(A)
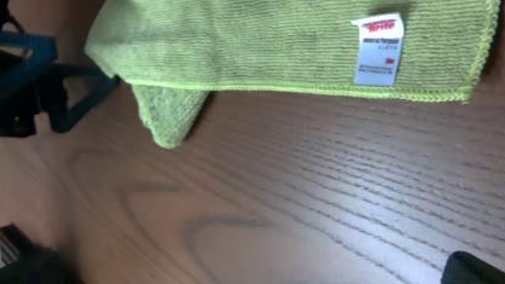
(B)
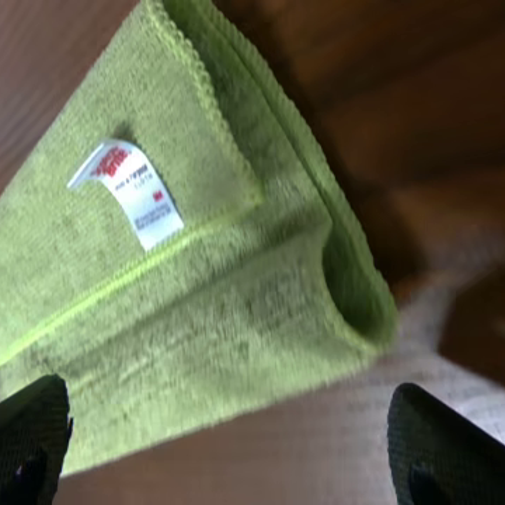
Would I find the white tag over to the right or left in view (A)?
Right.
